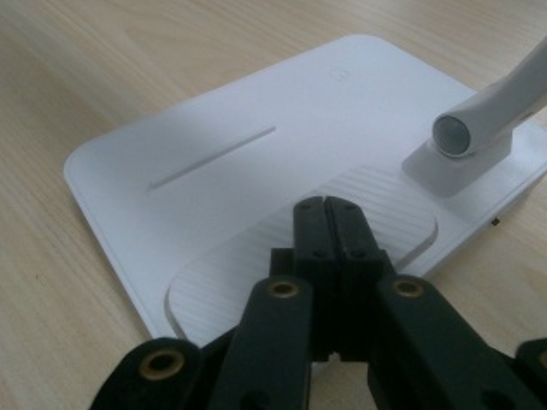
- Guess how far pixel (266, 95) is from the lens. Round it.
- ~18 cm.
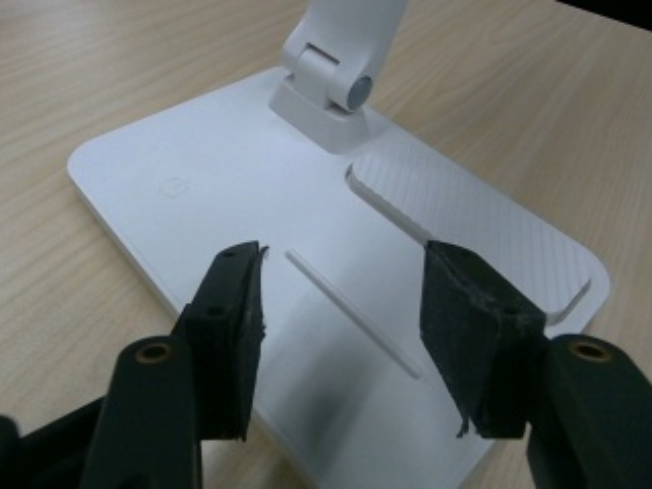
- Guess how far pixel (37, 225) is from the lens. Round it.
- ~15 cm.
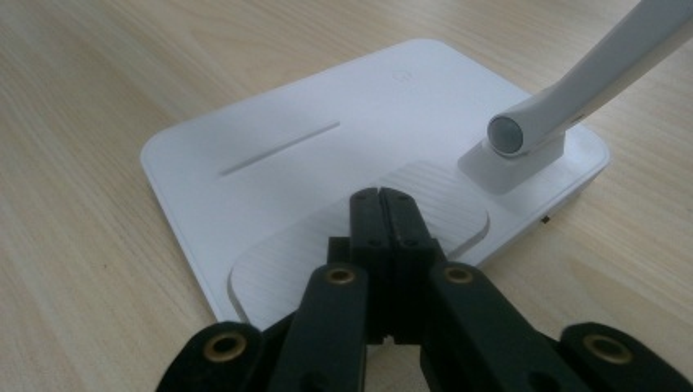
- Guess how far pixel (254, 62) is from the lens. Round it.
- ~21 cm.
